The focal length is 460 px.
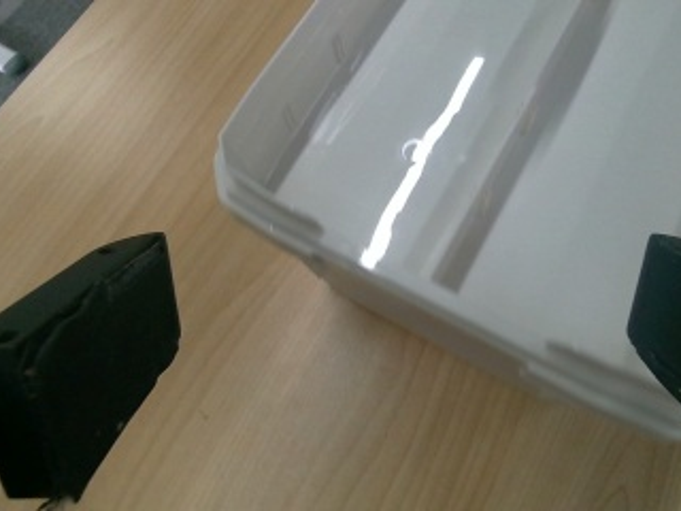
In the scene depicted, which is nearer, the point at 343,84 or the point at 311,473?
the point at 311,473

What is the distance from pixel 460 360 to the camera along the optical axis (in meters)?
0.253

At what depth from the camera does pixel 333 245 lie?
168 mm

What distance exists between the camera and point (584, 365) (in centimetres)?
13.6

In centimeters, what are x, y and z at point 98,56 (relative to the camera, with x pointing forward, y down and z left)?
(37.7, -15.7, 19.0)

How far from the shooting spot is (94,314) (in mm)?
67

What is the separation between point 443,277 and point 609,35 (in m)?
0.194

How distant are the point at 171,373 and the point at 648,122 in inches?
12.63

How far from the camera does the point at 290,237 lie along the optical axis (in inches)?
6.87

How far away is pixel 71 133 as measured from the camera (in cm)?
35.7

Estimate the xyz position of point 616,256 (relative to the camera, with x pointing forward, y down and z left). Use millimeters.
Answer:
(242, 1, -151)

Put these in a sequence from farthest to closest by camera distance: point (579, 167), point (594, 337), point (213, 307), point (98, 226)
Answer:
point (98, 226)
point (213, 307)
point (579, 167)
point (594, 337)

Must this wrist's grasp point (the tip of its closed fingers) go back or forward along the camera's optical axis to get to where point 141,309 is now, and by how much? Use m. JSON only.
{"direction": "back", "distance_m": 0.034}

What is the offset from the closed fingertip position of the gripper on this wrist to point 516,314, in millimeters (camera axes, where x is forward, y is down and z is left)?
(130, 24, -77)

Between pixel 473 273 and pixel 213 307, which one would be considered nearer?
pixel 473 273

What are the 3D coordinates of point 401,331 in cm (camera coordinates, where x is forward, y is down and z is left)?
(26.5, 4.4, -3.5)

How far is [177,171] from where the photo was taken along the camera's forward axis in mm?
328

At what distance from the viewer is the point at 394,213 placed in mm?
264

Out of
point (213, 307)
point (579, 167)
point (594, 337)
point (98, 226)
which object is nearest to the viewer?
point (594, 337)

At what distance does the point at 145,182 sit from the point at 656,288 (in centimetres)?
32.1

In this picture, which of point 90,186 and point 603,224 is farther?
point 90,186

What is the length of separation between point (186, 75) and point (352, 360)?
9.71 inches

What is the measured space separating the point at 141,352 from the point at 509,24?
0.990ft

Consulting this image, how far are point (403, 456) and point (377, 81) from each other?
0.724 ft

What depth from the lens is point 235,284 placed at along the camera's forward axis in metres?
0.293

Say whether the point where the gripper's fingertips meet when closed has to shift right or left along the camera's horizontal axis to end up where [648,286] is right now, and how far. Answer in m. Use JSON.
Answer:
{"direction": "right", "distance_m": 0.039}

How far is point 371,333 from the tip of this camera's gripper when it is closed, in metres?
0.160
